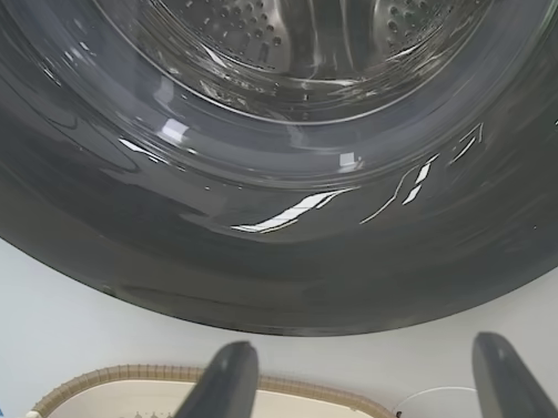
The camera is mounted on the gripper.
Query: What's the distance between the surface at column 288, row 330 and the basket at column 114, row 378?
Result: 0.158 meters
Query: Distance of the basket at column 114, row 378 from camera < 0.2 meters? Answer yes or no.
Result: No
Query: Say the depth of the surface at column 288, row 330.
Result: 0.369 meters
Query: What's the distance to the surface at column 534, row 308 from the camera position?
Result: 0.387 meters
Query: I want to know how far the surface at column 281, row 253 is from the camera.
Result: 0.339 meters
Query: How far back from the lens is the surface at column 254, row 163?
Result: 0.365 meters
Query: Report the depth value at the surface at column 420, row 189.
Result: 0.320 meters
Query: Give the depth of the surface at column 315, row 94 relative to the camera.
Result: 0.362 meters
